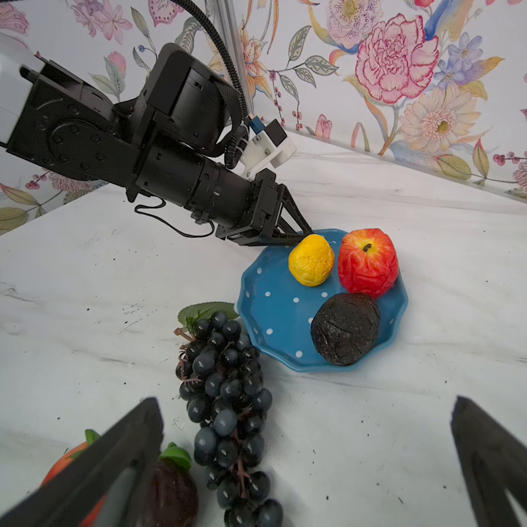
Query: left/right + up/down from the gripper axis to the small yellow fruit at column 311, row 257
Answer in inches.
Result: right by 0.1, then down by 2.7
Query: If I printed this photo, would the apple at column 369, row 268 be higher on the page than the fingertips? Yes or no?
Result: yes
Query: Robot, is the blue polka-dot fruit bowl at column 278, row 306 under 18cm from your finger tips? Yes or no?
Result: no
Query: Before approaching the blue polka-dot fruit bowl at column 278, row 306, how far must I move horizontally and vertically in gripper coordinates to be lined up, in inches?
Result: left by 1.4, then down by 4.9
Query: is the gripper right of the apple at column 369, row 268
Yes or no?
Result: no
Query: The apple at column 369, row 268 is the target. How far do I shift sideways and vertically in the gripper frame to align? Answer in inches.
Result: right by 2.5, then down by 2.4
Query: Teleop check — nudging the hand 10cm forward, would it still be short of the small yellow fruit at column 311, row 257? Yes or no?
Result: yes
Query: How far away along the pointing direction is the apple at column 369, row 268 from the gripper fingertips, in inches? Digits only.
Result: 8.1
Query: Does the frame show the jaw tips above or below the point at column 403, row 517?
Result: above
